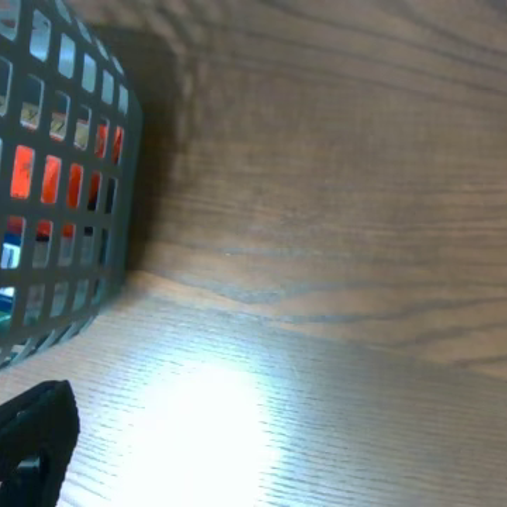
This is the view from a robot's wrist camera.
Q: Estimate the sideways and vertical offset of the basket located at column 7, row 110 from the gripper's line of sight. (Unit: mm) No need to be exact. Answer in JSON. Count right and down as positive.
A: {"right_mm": -148, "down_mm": -43}
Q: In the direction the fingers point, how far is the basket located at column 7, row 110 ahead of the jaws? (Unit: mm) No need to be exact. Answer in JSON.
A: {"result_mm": 147}
